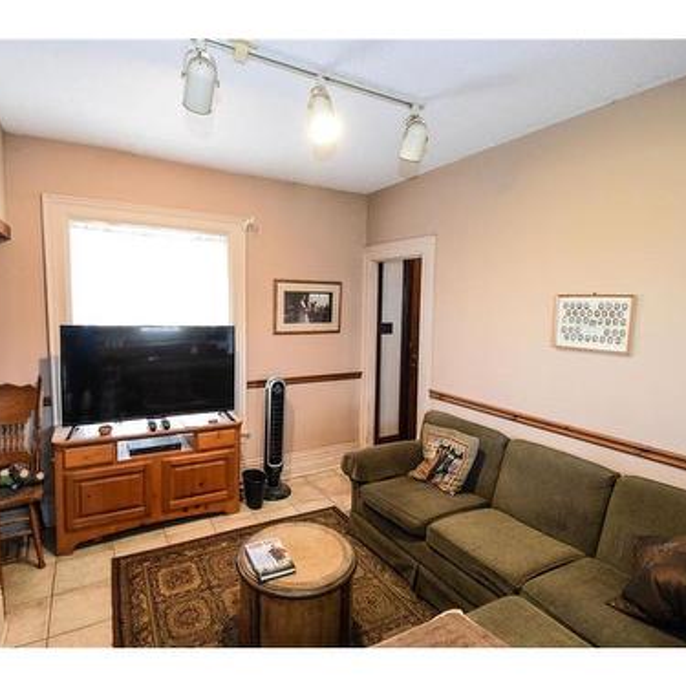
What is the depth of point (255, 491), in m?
3.160
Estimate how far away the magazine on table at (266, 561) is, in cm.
175.1
